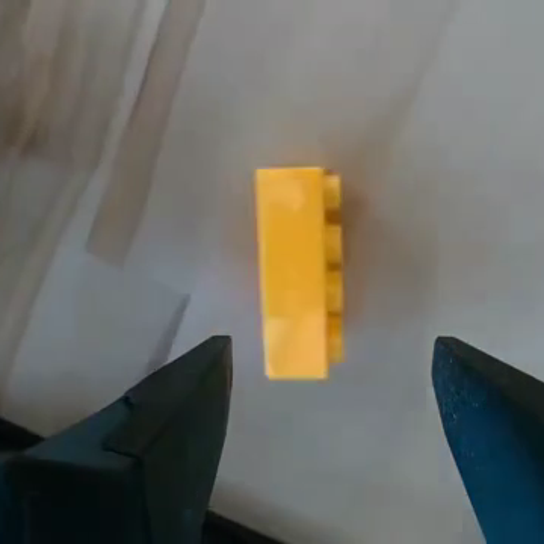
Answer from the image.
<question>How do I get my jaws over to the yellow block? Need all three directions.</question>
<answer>left by 1.0 centimeters, up by 0.6 centimeters, forward by 4.4 centimeters</answer>
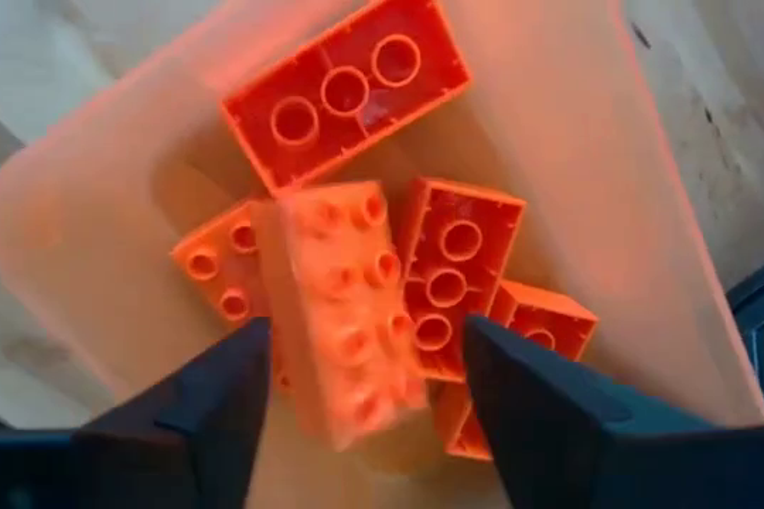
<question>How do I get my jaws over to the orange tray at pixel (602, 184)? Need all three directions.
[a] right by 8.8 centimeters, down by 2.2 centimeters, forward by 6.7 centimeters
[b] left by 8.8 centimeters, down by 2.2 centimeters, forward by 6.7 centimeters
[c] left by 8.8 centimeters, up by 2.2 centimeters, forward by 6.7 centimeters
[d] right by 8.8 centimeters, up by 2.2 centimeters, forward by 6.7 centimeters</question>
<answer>[d]</answer>
